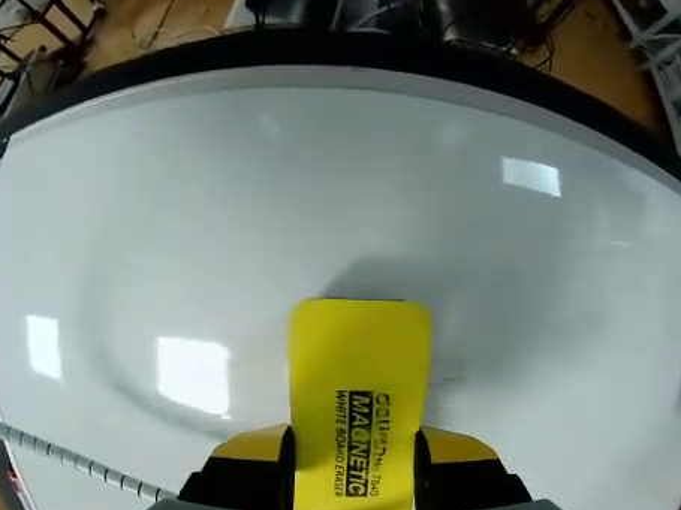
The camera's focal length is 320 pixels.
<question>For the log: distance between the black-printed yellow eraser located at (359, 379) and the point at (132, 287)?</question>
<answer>13.1 centimetres</answer>
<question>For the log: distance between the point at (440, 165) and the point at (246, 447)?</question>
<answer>15.2 centimetres</answer>
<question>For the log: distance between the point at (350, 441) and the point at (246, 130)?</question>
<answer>15.4 centimetres</answer>
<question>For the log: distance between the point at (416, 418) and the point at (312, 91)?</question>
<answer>16.4 centimetres</answer>
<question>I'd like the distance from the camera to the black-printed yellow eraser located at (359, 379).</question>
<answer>10.1 centimetres</answer>
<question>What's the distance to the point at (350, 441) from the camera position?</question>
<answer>10.1 centimetres</answer>
